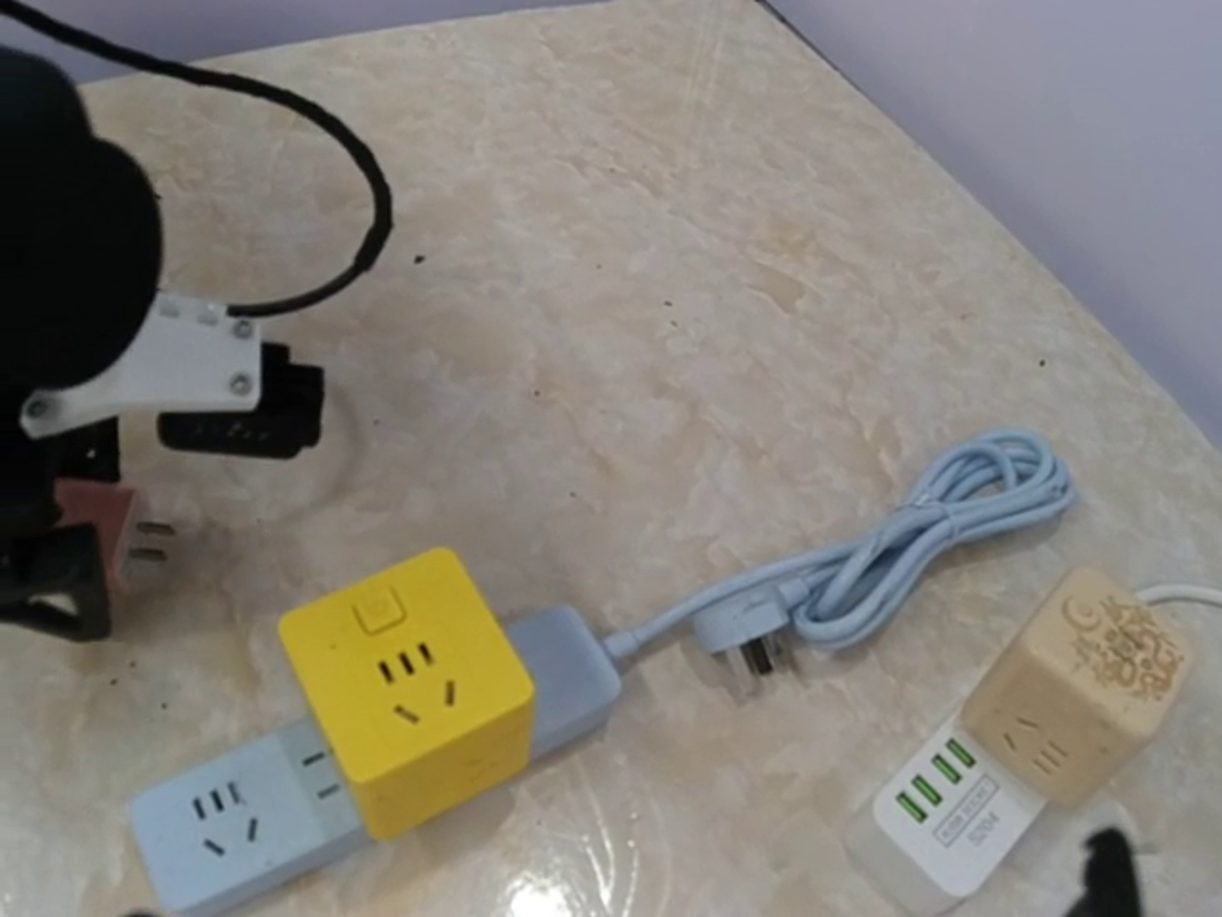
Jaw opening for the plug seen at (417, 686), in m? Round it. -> Something like 0.06 m.
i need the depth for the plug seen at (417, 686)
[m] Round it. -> The depth is 0.27 m.
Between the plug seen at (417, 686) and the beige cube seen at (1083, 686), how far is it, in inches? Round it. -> The distance is about 8 in.
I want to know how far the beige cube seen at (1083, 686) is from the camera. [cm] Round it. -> Roughly 29 cm.
